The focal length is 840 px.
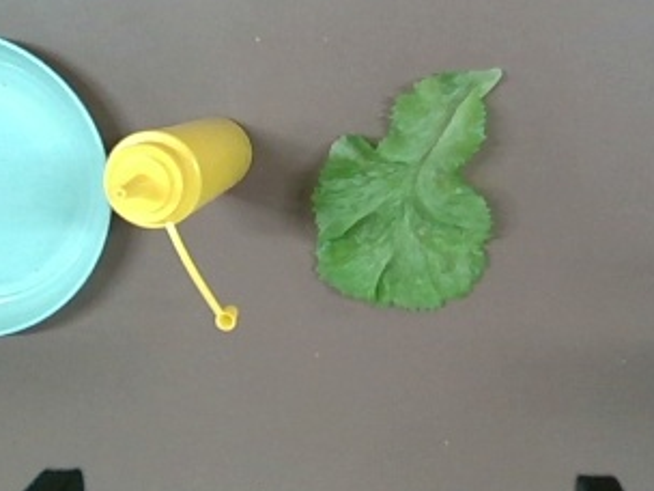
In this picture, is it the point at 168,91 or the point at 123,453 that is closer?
the point at 168,91

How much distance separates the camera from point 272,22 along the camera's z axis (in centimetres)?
52.1

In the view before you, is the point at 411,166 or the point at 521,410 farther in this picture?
the point at 521,410

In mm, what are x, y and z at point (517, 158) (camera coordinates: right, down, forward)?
(122, -56, 524)

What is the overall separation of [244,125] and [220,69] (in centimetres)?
3.8

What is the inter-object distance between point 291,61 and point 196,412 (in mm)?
247

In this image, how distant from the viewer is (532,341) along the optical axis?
0.55 meters

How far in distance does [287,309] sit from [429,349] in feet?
0.32

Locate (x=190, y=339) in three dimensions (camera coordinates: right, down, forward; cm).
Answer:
(-9.1, 6.2, 57.5)

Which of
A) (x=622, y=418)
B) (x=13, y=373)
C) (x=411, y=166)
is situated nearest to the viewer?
(x=411, y=166)

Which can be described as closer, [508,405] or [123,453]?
[508,405]

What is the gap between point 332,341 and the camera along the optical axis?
56.5 cm

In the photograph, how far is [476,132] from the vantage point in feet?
1.68

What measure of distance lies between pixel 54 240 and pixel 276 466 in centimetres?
21.4

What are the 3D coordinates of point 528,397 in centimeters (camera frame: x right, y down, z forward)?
(13.6, 10.2, 56.0)

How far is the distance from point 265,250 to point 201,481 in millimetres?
173

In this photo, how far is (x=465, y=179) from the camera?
20.88 inches

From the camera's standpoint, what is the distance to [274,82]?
1.736 feet

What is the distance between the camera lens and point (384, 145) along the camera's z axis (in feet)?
1.72

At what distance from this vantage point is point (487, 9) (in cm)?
50.5

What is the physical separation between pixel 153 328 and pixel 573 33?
1.103ft

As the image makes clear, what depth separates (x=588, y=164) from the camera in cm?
52.0

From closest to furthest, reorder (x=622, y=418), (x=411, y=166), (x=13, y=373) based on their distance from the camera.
(x=411, y=166), (x=622, y=418), (x=13, y=373)
